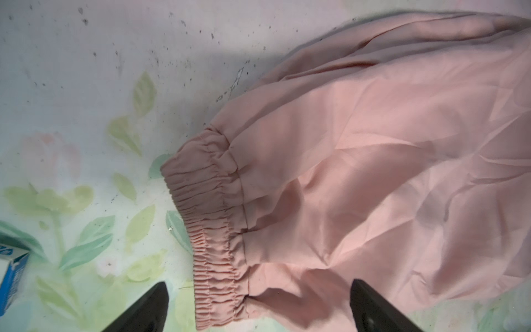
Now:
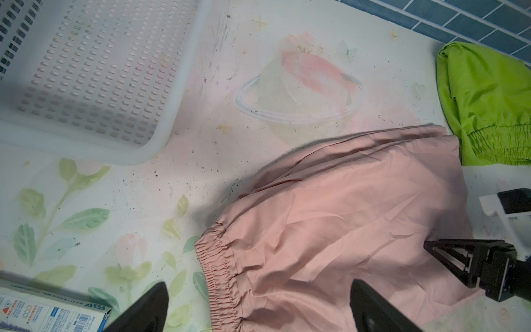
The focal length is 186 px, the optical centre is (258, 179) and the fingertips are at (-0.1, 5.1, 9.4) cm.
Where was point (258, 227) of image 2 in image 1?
[295, 144]
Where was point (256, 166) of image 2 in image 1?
[285, 41]
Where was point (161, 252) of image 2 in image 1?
[109, 173]
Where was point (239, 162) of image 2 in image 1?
[255, 26]
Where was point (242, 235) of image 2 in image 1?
[263, 157]
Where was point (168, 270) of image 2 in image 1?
[123, 204]
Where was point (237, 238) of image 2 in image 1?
[253, 163]
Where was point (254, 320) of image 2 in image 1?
[265, 302]
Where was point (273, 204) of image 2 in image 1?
[324, 103]
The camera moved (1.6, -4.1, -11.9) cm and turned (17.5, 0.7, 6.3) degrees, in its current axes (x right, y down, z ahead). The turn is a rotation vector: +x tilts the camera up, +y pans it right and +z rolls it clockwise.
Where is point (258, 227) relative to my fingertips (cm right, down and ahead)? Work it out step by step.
Match in image 1: (295, 144)
Lens distortion: small, but non-square pixels can throw off triangulation
Estimated depth ≈ 25.0 cm
Right of the camera ≈ -0.1 cm
Down from the camera ≈ 6.0 cm
From the fingertips = (right, down, depth) − fingertips = (-0.1, 6.0, 25.0) − (-0.1, 5.1, 9.4) = (0.0, 0.9, 15.6) cm
Between the fingers? no
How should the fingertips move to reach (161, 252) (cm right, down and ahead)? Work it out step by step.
Match in image 1: (109, 173)
Lens distortion: small
Without the rotation = (109, 173) rotated by (-17.5, -0.7, -6.3) degrees = (101, 249)
Parallax in x = 101 − 161 = -60 px
Pixels from centre = 101 − 258 = -157 px
Depth = (focal length × move right − pixels from centre × move ahead) ÷ parallax = (186 × 1.6 − (-157) × (-11.9)) ÷ (-60) = (297.6 − 1868.3) ÷ (-60) = -1570.7 ÷ (-60) = 26.2 cm
Right of the camera ≈ -13.6 cm
Down from the camera ≈ 9.4 cm
From the fingertips = (right, down, depth) − fingertips = (-13.6, 9.4, 26.2) − (-0.1, 5.1, 9.4) = (-13.5, 4.3, 16.8) cm
Between the fingers? no
